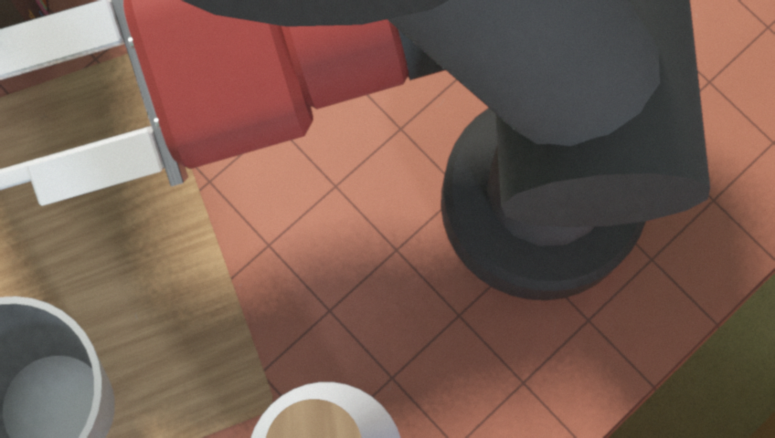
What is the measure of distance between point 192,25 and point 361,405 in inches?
6.51

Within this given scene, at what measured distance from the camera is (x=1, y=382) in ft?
1.884

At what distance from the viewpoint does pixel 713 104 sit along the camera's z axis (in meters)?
0.629

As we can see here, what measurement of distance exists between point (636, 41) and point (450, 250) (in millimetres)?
239

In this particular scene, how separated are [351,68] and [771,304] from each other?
1100 mm

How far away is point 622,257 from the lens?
0.575 m

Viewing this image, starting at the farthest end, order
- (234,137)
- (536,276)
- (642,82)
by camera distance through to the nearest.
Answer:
1. (536,276)
2. (234,137)
3. (642,82)

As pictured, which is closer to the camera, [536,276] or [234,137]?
[234,137]

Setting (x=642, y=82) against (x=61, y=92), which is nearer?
(x=642, y=82)

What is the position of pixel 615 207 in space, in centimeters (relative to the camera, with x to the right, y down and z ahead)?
(8.8, -0.4, 45.2)

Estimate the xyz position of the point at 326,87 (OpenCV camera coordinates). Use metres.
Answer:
(-0.025, -0.054, 0.478)

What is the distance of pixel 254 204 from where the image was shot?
0.612 meters

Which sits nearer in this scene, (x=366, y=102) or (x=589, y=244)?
(x=589, y=244)

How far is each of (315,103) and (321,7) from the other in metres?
0.223

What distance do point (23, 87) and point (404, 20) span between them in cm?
37.5

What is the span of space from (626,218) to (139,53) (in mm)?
207

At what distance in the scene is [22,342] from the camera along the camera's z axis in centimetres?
56.0

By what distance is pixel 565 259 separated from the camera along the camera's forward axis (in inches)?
22.48

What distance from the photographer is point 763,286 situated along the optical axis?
1449 mm

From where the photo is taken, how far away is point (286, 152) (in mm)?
619

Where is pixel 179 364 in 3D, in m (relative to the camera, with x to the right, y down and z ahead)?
(-0.105, 0.074, 0.590)

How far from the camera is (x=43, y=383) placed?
583 mm

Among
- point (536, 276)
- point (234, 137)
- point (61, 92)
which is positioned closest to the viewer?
point (234, 137)
